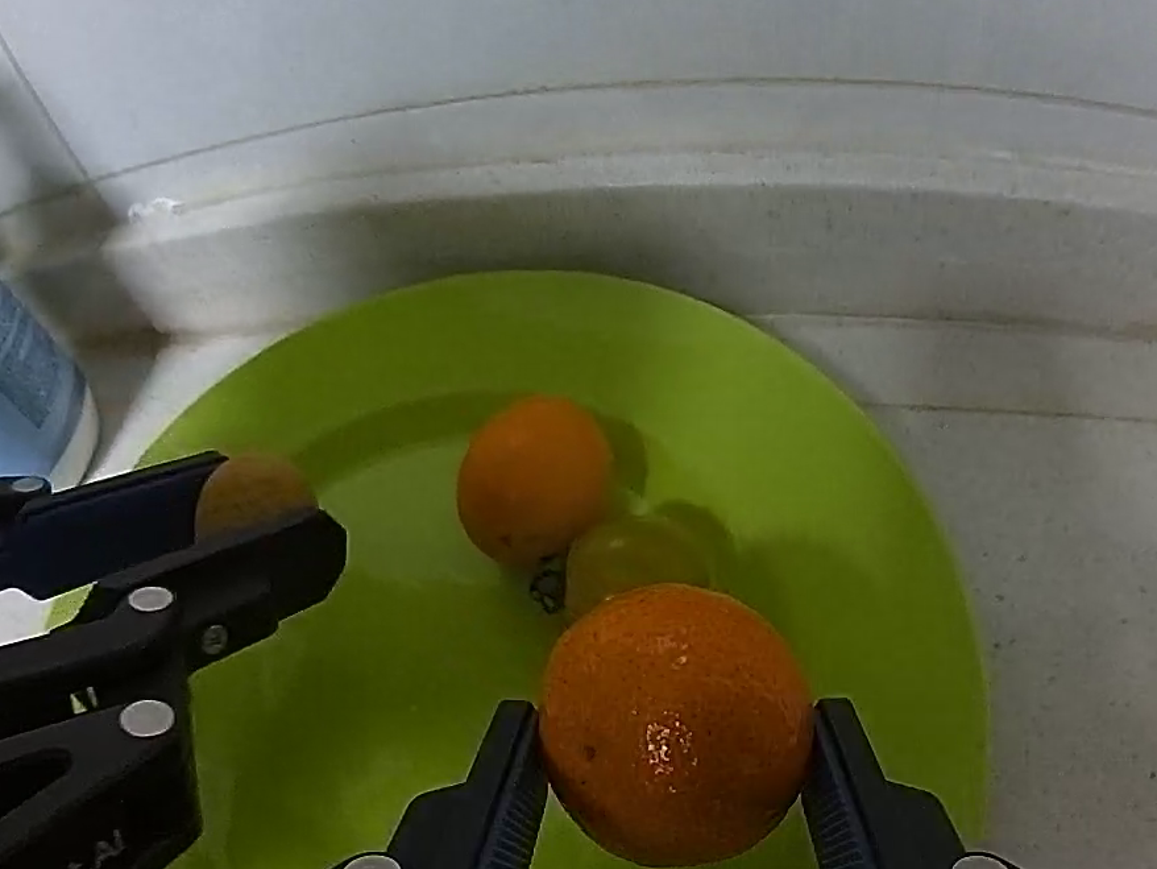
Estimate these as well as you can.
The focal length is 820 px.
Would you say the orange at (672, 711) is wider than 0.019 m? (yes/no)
yes
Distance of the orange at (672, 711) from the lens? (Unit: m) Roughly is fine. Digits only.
0.10
